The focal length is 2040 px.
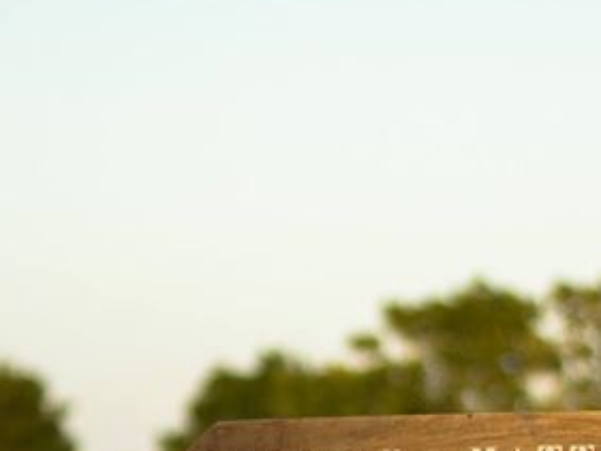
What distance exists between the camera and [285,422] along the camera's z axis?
8.31 metres

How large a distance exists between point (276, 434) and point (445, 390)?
4874 cm

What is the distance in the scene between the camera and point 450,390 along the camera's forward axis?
5673 centimetres

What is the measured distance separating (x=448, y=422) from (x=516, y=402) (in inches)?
1842

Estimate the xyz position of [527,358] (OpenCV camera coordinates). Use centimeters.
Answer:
(611, 358, 5501)

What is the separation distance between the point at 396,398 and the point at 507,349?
3.36 m

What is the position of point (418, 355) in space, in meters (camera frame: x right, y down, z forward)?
(3.35, 3.72, 58.18)

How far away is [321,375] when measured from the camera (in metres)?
59.5

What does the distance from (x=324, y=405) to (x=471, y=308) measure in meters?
4.94

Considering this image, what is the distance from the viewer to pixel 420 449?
8107 millimetres

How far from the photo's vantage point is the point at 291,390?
203ft

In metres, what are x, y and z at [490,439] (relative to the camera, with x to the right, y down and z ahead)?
(0.75, 0.84, 7.99)

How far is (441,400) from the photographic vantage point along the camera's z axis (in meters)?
56.5

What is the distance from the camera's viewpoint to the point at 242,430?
8.40 m

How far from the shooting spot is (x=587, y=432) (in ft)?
25.8

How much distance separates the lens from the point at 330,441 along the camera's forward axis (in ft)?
27.1
